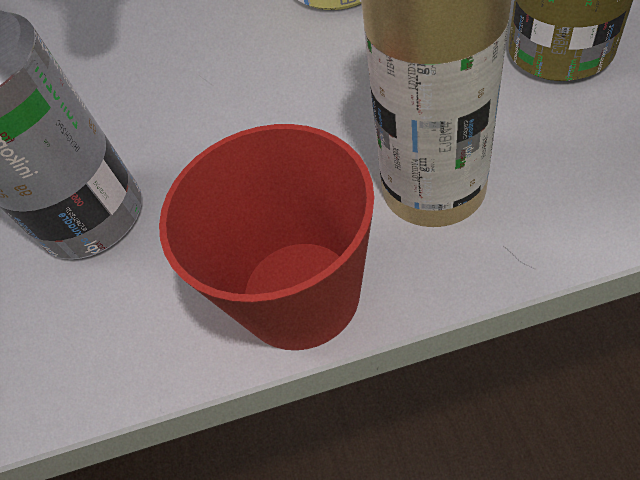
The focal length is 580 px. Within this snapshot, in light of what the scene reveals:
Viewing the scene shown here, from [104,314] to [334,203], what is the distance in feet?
0.46

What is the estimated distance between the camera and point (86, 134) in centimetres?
28.7

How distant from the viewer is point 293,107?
37.3 centimetres

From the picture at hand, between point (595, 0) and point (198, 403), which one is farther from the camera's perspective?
point (595, 0)

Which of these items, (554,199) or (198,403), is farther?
(554,199)

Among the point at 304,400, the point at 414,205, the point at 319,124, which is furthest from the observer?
the point at 304,400

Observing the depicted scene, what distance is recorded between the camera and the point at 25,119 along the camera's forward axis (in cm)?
25.2

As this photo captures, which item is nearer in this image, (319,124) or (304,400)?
(319,124)

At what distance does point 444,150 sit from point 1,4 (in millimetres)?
446

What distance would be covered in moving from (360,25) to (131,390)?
286mm

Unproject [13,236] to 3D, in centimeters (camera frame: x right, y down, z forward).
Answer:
(-18.6, -0.2, 35.0)

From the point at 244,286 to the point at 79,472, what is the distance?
810 mm

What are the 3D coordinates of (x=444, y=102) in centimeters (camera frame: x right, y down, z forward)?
(5.0, -5.5, 23.3)

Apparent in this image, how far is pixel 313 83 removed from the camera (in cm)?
38.3

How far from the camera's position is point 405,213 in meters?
0.30

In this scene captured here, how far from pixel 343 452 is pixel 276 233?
2.220 feet

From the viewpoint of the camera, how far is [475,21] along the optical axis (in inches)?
8.03

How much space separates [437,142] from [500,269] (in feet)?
0.25

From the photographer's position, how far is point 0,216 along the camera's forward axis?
361 millimetres

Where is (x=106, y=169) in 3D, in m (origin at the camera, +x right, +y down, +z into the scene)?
(-0.113, -0.037, 0.305)

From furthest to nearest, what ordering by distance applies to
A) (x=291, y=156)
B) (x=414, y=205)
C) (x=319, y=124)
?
(x=319, y=124) > (x=414, y=205) > (x=291, y=156)

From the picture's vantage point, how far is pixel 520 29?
33.6cm

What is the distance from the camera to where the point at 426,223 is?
0.30 meters
